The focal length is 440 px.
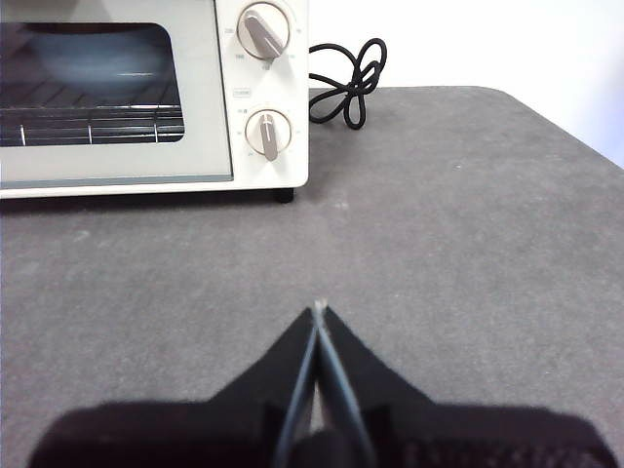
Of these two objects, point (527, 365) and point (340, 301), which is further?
point (340, 301)

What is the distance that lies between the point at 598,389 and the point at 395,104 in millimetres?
510

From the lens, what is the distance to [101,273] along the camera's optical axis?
32.2 centimetres

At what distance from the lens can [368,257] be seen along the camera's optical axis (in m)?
0.349

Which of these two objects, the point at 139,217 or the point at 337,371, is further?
the point at 139,217

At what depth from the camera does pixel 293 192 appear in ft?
1.418

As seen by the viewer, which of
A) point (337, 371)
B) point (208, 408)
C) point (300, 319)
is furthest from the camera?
point (300, 319)

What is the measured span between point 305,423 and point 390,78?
0.723 meters

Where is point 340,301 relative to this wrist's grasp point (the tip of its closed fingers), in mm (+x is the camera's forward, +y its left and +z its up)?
(172, -15, -22)

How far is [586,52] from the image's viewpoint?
2.447 feet

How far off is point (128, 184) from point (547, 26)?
704 millimetres

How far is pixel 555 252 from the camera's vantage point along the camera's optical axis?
1.198 feet

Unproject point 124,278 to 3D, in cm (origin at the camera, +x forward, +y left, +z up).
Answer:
(31.8, 14.1, -3.3)

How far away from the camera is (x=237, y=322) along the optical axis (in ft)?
0.937

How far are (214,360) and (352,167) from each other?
28.8cm

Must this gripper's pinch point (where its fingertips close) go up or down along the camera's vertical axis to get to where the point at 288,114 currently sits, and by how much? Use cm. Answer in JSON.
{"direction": "up", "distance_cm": 11.9}

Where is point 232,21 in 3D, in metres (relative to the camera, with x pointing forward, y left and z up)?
(0.304, 0.060, 0.145)

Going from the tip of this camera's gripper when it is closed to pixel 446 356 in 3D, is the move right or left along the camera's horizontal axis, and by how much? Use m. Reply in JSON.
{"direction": "right", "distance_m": 0.077}

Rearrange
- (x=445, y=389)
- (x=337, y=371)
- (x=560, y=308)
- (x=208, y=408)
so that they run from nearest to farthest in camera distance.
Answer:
(x=208, y=408) → (x=337, y=371) → (x=445, y=389) → (x=560, y=308)

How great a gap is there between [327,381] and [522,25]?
78.7cm

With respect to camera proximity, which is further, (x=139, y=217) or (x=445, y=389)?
(x=139, y=217)

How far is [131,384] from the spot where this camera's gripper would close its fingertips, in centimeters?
16.2

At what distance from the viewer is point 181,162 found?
36.1 centimetres

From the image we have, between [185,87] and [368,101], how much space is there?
404 mm

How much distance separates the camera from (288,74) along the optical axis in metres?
0.328

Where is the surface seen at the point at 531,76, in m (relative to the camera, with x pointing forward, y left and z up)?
(0.766, -0.367, 0.271)

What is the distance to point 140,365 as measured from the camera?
0.255 metres
